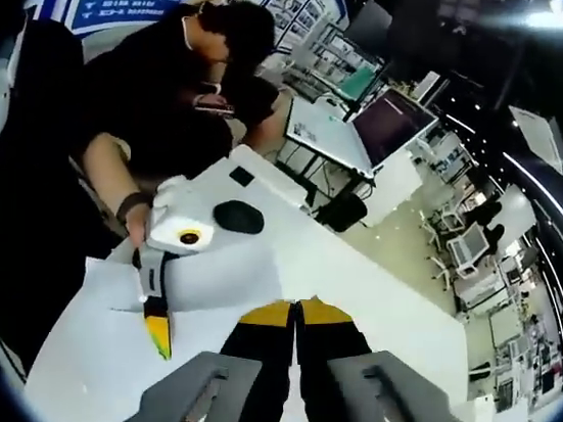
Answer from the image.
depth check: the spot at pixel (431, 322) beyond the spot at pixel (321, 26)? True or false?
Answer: false
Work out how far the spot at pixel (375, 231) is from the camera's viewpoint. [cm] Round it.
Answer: 229 centimeters
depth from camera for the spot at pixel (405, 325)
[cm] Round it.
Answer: 46 centimeters
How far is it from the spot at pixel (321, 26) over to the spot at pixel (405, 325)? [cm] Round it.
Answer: 498 centimeters
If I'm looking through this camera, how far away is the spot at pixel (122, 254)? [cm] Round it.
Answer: 26 centimeters
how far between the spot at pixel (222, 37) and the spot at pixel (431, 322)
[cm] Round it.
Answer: 114 centimeters
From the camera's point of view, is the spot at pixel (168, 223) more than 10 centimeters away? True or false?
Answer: true
